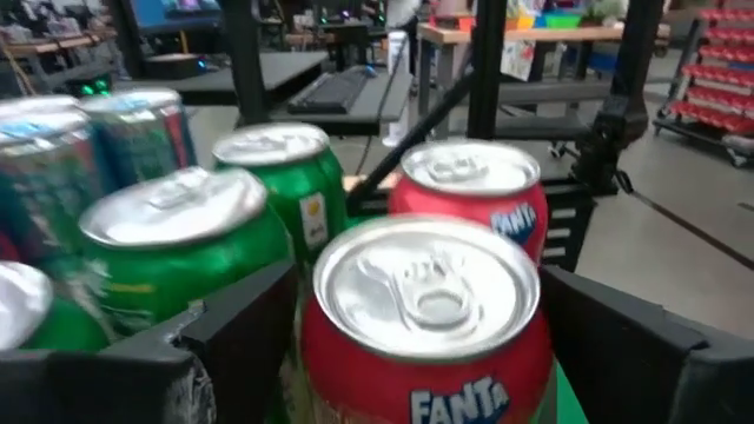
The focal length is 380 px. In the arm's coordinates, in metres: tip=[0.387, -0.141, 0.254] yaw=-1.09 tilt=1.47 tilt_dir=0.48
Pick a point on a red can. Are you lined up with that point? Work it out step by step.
Red can: pixel (430, 318)
Going straight down, the gripper lands at: (415, 282)
Error right in the image: about 0.001 m
Error up in the image: about -0.028 m
Image right, in the arm's axes = (cos(yaw), sin(yaw)) = (cos(-1.09), sin(-1.09)) = (0.462, -0.887)
Image up, in the arm's axes = (-sin(yaw), cos(yaw)) = (0.887, 0.462)
Move = error right * image right + error up * image up = 0.001 * (0.462, -0.887) + (-0.028) * (0.887, 0.462) = (-0.024, -0.014) m
Goal = tip + move = (0.387, -0.141) + (-0.024, -0.014) = (0.363, -0.155) m
Length of the move = sqrt((-0.024)^2 + (-0.014)^2) = 0.028 m
Lined up (within 0.02 m)? 0.028 >= 0.02, so no
